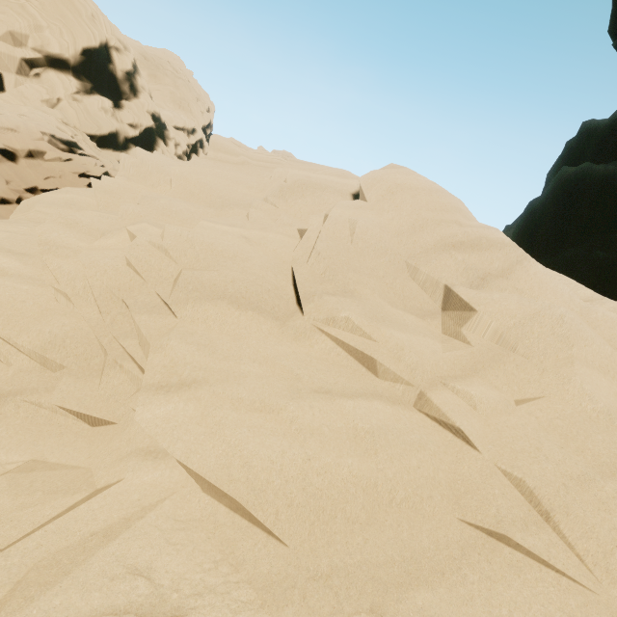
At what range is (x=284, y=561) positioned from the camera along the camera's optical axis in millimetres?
2010

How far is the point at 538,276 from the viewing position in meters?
3.96

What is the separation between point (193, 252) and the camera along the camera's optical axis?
11.4ft

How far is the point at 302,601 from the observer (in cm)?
187

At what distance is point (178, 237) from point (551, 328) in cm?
419

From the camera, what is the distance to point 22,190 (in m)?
15.6

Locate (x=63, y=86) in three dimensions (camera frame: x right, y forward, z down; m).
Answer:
(-17.31, 21.77, -15.68)

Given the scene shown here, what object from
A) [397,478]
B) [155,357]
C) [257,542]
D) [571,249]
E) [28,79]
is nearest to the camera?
[257,542]

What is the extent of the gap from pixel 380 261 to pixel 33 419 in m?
4.19

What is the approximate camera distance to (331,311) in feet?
10.4

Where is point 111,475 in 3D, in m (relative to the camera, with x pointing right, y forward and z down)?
(-1.61, 2.51, 1.36)

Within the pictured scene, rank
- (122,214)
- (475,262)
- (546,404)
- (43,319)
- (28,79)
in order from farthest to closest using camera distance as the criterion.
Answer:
(28,79)
(122,214)
(475,262)
(43,319)
(546,404)

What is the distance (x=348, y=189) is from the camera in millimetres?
5660

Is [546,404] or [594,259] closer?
[546,404]

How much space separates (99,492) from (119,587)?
848mm

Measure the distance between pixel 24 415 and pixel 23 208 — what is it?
4.38m

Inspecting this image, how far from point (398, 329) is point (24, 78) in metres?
30.2

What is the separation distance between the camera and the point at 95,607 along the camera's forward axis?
1.57 m

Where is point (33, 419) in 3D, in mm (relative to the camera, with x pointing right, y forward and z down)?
(-2748, 3080, 1112)

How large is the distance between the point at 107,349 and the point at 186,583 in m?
2.27

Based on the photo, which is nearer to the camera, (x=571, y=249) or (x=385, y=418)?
(x=385, y=418)

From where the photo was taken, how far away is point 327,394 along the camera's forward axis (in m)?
2.68

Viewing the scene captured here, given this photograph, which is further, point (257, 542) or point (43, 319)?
point (43, 319)
